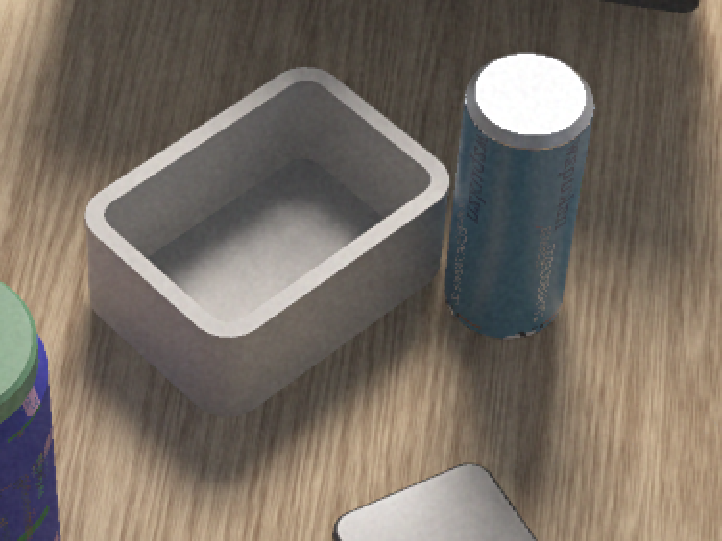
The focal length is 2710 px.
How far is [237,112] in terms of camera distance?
1203 mm

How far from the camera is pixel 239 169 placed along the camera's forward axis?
1.228 m

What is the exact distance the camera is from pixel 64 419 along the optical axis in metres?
1.162

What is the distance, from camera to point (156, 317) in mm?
1152

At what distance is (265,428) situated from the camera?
3.817 ft

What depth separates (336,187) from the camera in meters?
1.249

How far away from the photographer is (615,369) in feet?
3.913
